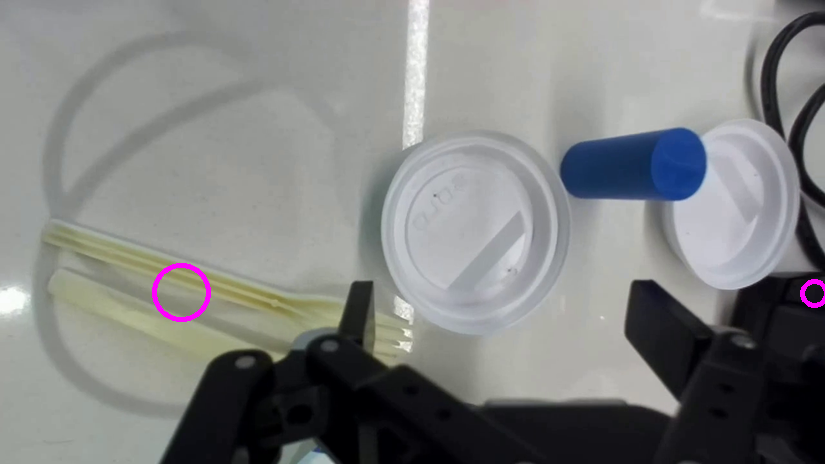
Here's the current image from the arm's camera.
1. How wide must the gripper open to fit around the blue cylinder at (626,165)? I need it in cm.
2.8
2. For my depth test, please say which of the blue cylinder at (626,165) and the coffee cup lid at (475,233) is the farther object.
coffee cup lid
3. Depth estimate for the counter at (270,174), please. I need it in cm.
20.1
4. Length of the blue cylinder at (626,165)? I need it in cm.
6.5
